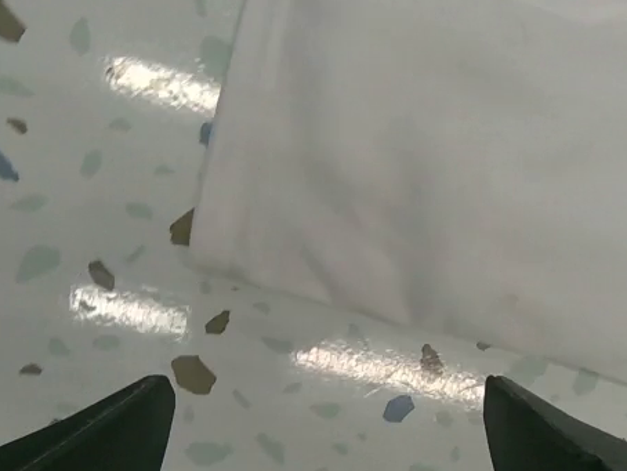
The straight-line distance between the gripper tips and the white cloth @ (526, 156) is 15.8 centimeters.
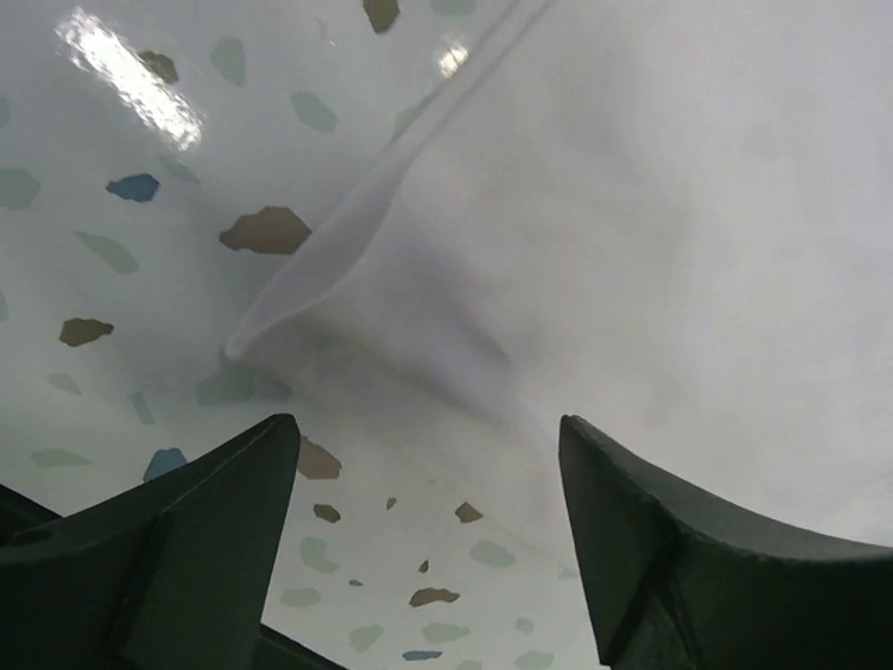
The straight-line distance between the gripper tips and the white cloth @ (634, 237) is 8.3 centimeters.
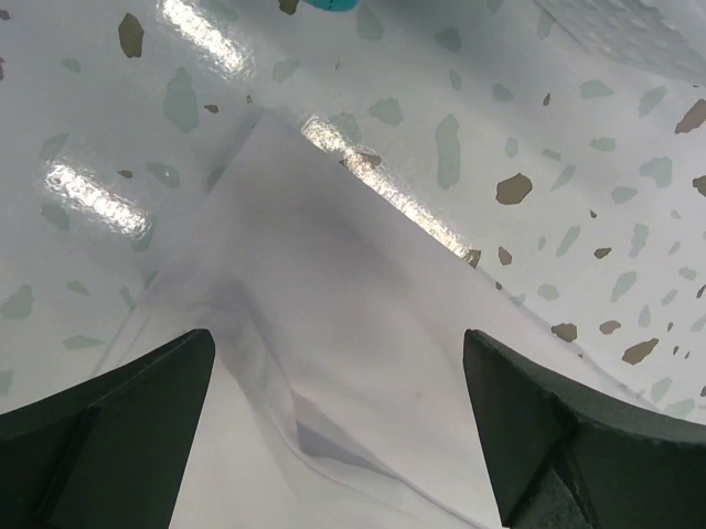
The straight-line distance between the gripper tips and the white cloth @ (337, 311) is 5.6 centimeters.
